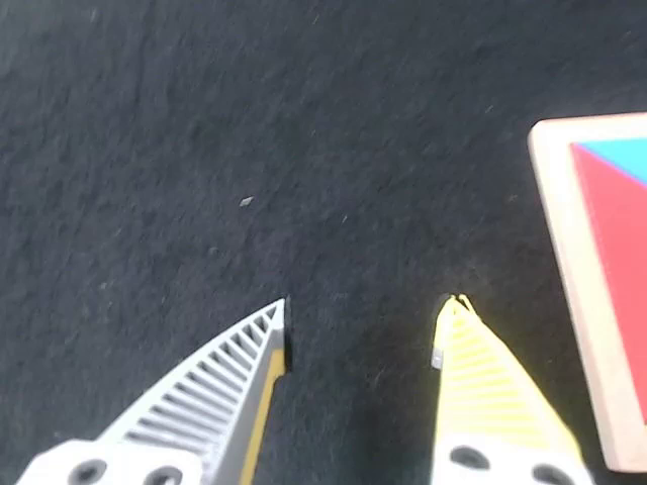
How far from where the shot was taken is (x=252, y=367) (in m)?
0.100

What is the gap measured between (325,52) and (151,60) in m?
0.080

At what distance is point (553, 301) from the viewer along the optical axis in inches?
6.11

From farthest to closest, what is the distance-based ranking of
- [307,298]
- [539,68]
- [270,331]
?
[539,68]
[307,298]
[270,331]

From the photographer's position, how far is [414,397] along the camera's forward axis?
149 millimetres

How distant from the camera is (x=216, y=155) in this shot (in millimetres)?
191

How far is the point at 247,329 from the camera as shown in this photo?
11.5cm

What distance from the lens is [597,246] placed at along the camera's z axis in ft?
0.501

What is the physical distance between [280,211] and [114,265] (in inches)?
2.65

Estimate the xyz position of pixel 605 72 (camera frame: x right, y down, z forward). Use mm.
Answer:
(117, -66, 184)

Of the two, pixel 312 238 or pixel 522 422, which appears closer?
pixel 522 422

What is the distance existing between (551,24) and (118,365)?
0.219 metres

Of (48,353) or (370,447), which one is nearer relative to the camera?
(370,447)

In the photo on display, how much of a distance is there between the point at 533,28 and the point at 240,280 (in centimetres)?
16.1

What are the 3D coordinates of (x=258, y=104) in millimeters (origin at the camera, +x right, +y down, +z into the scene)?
(-23, -57, 198)

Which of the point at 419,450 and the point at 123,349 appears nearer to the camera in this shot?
the point at 419,450

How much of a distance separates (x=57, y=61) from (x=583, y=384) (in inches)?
10.04

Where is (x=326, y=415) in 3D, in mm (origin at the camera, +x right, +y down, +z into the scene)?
(4, 58, 150)

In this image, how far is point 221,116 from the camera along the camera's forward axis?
19.8 centimetres

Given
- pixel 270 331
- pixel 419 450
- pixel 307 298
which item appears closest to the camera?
pixel 270 331

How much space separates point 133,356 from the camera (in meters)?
0.165

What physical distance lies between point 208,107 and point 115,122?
0.042 m

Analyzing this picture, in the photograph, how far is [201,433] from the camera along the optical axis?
0.082 m
